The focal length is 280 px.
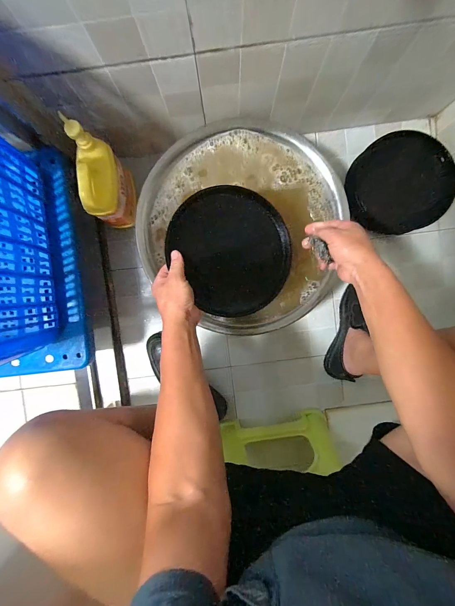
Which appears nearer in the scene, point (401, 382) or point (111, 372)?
point (401, 382)

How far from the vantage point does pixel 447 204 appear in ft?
2.153

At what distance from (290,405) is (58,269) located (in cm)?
65.6

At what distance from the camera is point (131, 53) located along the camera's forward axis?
445 mm

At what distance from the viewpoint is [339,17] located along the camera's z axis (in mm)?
432

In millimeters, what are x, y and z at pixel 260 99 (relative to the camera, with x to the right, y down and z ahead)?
(68, -419, 572)

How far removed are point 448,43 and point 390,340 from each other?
568mm

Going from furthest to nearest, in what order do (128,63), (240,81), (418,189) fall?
(418,189), (240,81), (128,63)

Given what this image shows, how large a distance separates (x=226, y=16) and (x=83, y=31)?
0.707 ft

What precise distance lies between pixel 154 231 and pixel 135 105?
0.245 m

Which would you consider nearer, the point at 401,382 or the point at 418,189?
the point at 401,382

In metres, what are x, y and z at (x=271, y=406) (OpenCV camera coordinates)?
(0.121, 0.286, 0.763)

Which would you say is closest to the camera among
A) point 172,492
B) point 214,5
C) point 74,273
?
point 172,492

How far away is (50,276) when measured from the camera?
1.830 feet

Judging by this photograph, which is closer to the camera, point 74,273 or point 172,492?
point 172,492

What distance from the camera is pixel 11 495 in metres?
0.290

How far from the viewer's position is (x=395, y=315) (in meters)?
0.370

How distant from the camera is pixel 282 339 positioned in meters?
0.770

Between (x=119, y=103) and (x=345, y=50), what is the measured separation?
42.9cm

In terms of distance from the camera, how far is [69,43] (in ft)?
1.421

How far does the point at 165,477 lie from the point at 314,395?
549mm

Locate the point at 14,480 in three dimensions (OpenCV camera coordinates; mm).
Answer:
(-224, 187, 292)

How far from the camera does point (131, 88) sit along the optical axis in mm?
512
